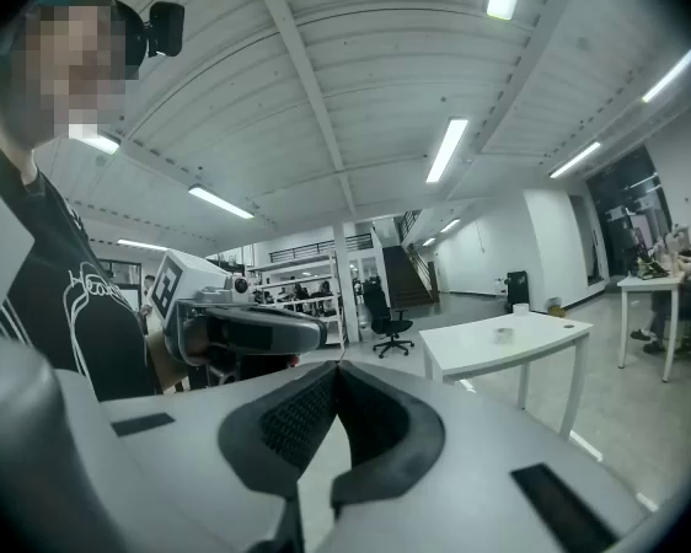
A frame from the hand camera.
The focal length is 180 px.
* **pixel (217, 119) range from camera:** 1.1 m.
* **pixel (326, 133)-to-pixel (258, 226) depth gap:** 2.2 m.
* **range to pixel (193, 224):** 2.9 m.
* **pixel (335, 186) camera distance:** 2.7 m.
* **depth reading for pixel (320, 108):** 1.1 m.
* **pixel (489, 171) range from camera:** 2.4 m.
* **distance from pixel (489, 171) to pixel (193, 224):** 5.5 m.
